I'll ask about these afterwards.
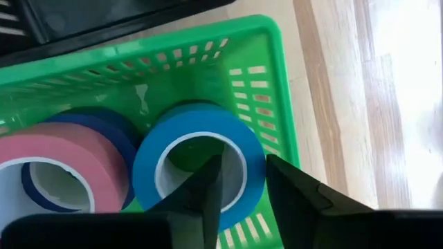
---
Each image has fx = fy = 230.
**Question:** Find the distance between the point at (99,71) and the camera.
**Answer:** approx. 9.2 centimeters

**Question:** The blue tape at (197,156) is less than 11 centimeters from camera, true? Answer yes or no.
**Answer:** no

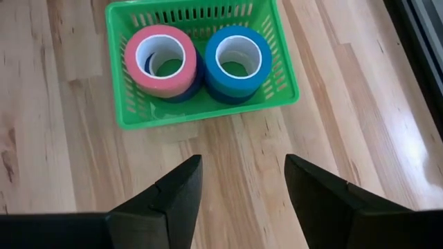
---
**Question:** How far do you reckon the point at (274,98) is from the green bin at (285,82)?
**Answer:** approx. 2.4 centimeters

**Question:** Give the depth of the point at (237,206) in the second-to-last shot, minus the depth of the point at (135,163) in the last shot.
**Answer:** -11.1 centimeters

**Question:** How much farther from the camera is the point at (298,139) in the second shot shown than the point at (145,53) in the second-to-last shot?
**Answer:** 16.2 centimeters

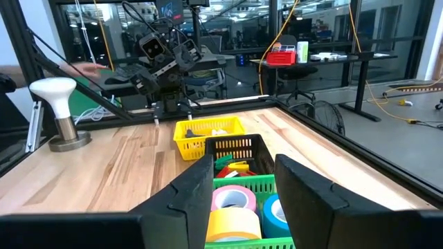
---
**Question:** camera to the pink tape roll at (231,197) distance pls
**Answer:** approx. 28.8 centimeters

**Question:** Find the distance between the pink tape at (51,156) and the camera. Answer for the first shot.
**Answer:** approx. 8.7 centimeters

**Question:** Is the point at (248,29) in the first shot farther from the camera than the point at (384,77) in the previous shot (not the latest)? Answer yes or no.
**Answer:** no

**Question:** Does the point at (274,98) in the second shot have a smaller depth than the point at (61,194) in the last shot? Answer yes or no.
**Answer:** yes

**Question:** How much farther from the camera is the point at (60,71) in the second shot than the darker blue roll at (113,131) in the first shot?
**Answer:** 12.0 centimeters

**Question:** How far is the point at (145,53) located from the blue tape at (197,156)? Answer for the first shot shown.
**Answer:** approx. 8.3 centimeters

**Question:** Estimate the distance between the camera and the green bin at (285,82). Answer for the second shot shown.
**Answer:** approx. 20.4 centimeters

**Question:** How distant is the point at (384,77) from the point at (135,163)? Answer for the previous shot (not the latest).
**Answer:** approx. 30.4 centimeters

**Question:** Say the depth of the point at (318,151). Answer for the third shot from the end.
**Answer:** approx. 17.2 centimeters

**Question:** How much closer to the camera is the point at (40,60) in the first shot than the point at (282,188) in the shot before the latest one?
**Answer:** 15.6 centimeters

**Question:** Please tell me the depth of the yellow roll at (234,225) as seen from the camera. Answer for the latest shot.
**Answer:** approx. 20.9 centimeters

